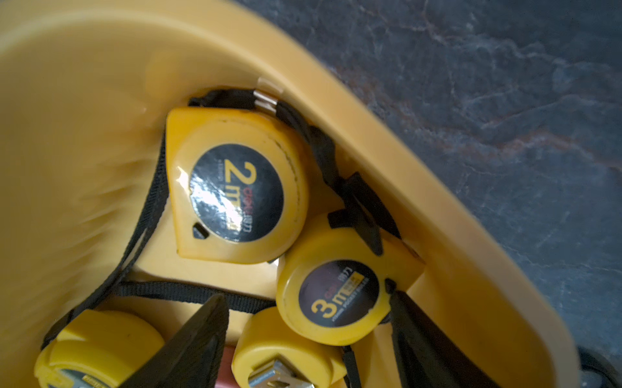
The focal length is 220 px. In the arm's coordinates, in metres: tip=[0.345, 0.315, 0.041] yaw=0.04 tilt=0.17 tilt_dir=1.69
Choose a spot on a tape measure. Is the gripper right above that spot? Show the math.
Tape measure: at (238, 185)
Going straight down, the gripper lands at: (308, 313)
Gap right in the picture ≈ -0.025 m
Gap up in the picture ≈ 0.055 m
Picture right, in the arm's axes = (cos(yaw), sin(yaw)) = (cos(0.04), sin(0.04)) = (0.999, 0.040)
Picture up, in the arm's axes = (-sin(yaw), cos(yaw)) = (-0.040, 0.999)
Move = gap right × picture right + gap up × picture up = -0.025 × (0.999, 0.040) + 0.055 × (-0.040, 0.999) = (-0.027, 0.054) m
Target = tip + move = (0.345, 0.315) + (-0.027, 0.054) = (0.318, 0.369) m
Length of the move = √((-0.027)² + 0.054²) = 0.060 m
Lined up (within 0.02 m)? 0.060 ≥ 0.02, so no
